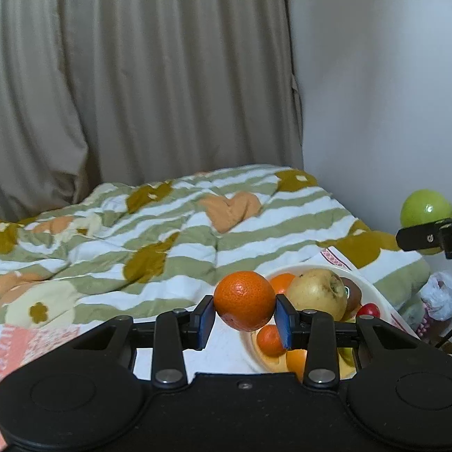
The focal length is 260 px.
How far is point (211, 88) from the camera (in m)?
1.130
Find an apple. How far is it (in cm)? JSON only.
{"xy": [425, 211], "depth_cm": 16.2}
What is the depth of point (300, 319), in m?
0.110
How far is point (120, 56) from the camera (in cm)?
89.0
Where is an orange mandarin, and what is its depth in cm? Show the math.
Location: (243, 301)
Opposite edges: (244, 271), (244, 331)
Size in pixels = 331 - 271 = 60 px
Real size ≈ 3.4 cm
Depth = focal length · real size / size in pixels = 260 · 3.4 / 60 = 14.7 cm
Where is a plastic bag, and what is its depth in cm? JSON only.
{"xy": [439, 295], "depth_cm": 63.0}
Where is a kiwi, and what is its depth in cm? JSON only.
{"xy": [354, 295], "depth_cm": 30.9}
